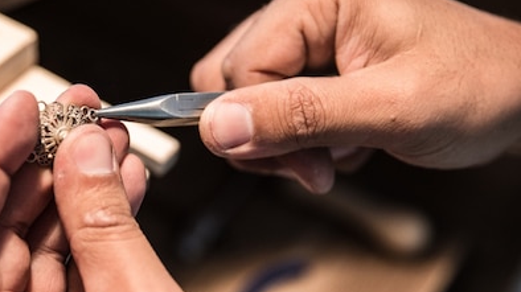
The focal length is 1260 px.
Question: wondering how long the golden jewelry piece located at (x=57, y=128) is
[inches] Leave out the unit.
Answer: 0.9

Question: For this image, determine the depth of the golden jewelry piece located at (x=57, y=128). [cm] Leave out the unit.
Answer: 38.9

